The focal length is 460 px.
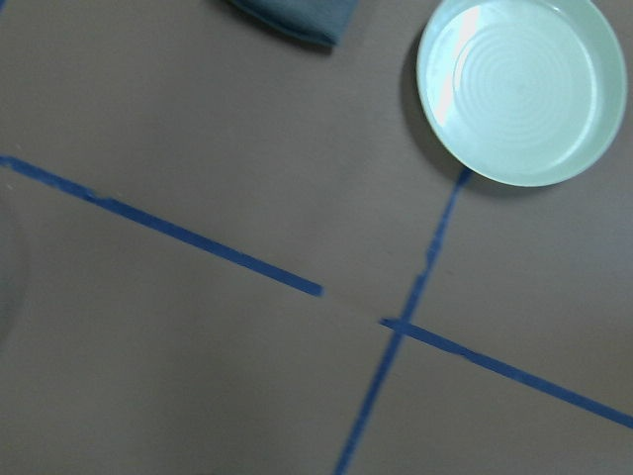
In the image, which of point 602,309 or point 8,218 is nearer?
point 8,218

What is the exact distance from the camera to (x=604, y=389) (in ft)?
1.297

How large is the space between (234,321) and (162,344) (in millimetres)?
58

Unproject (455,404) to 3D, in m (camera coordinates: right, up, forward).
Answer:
(0.114, -0.139, 0.378)

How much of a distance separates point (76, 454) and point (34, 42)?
0.318m

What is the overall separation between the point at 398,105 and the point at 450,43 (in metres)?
0.071

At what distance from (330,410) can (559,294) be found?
219mm

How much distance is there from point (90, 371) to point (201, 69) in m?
0.250

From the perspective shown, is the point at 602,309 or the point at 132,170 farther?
the point at 602,309

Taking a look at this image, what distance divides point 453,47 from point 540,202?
15.4 cm

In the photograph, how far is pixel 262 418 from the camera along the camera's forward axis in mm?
358

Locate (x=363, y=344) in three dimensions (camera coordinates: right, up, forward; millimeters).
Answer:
(37, -88, 371)

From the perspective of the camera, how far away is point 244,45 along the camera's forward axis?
37.4 cm

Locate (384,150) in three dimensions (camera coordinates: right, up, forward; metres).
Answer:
(0.056, 0.071, 0.383)

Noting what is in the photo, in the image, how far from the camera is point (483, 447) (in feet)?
1.242

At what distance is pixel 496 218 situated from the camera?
0.392m

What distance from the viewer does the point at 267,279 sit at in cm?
36.6

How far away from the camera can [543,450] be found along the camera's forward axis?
386 mm

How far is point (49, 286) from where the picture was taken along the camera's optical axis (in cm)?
34.6

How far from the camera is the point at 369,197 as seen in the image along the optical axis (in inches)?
14.94

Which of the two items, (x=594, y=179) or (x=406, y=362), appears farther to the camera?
(x=594, y=179)
